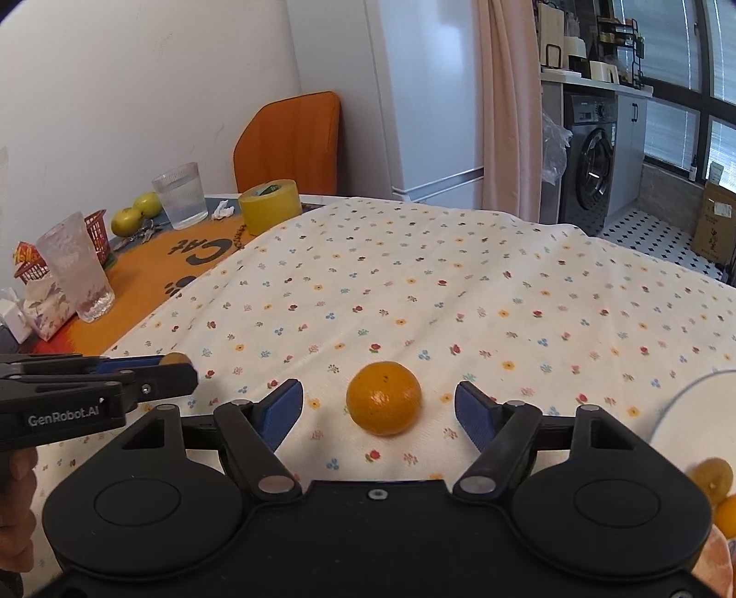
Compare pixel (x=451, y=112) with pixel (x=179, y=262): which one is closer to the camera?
Pixel (x=179, y=262).
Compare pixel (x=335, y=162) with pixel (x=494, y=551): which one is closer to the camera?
Pixel (x=494, y=551).
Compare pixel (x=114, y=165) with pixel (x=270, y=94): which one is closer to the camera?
Pixel (x=114, y=165).
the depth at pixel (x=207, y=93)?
Approximately 0.895m.
